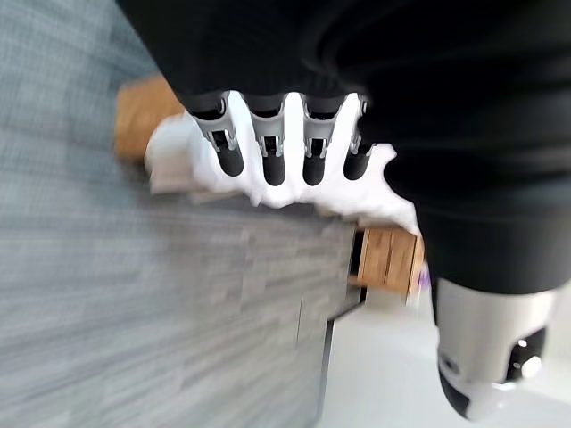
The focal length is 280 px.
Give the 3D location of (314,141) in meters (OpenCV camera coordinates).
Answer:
(0.012, -0.048, 0.151)

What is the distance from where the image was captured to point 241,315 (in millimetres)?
924

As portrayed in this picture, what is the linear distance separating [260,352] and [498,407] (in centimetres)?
100.6

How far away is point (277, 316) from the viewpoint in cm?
105.3

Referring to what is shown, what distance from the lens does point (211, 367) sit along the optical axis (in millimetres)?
867

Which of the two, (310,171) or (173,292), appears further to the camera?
(173,292)

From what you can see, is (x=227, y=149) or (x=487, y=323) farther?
(x=227, y=149)

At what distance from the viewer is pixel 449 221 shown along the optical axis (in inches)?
2.67

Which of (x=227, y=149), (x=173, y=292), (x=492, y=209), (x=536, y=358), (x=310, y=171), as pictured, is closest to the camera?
(x=492, y=209)

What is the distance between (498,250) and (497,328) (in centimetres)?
2.6

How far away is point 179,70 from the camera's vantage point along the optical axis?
2.98 inches

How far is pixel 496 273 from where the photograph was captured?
0.217 ft

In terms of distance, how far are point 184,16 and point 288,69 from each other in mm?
24

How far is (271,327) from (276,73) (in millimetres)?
1047

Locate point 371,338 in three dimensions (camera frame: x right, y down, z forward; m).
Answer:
(0.382, 0.520, 1.340)

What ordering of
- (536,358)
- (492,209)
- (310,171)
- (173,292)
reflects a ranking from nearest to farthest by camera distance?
(492,209), (536,358), (310,171), (173,292)

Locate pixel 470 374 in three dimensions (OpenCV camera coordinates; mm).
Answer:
(58, 47, 92)

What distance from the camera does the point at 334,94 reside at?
0.264ft

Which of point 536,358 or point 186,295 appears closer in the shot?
point 536,358

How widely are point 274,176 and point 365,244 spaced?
1364 mm

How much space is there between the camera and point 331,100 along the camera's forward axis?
0.114 metres

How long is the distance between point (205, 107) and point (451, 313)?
0.352 ft

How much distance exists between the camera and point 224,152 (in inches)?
5.96
